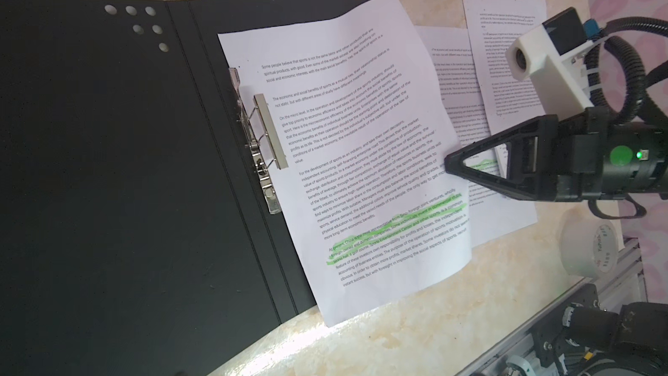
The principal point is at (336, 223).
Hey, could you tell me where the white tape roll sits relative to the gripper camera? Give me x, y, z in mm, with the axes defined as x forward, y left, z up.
(489, -448, -30)
